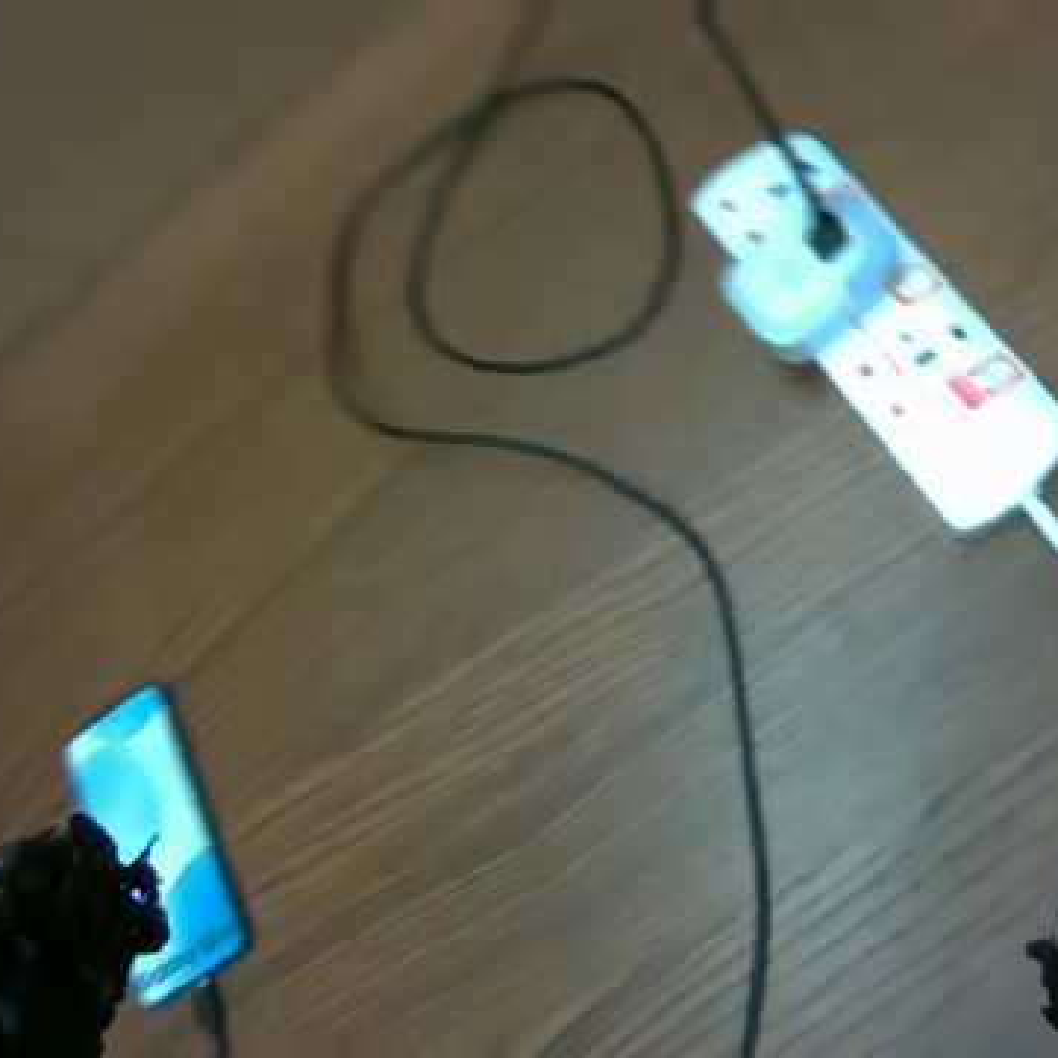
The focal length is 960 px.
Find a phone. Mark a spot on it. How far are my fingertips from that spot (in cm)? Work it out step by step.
Where the fingertips would meet: at (604, 875), depth ≈ 9.5 cm
Phone: at (127, 765), depth ≈ 53.0 cm
Forward = object depth − fingertip depth = 53.0 − 9.5 = 43.5 cm
Right of the fingertips ≈ -26.7 cm
Down from the fingertips ≈ 10.0 cm
Distance = √(forward² + right² + down²) = √(43.5² + (-26.7)² + 10.0²) = 52.0 cm
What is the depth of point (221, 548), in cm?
54.6
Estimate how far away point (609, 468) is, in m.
0.471
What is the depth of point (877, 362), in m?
0.409
